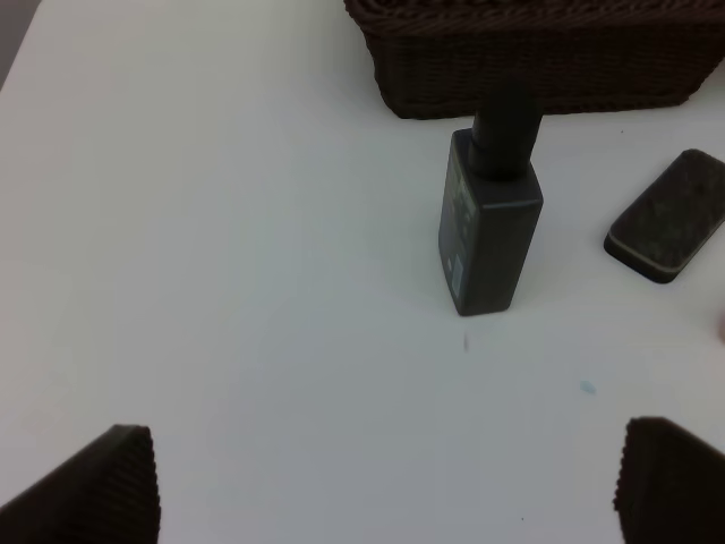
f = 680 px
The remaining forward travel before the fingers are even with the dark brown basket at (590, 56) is 15.2 inches.
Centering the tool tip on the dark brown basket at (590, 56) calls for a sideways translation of 5.8 inches right.
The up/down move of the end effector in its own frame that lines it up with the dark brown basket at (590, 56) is 1.2 inches up.
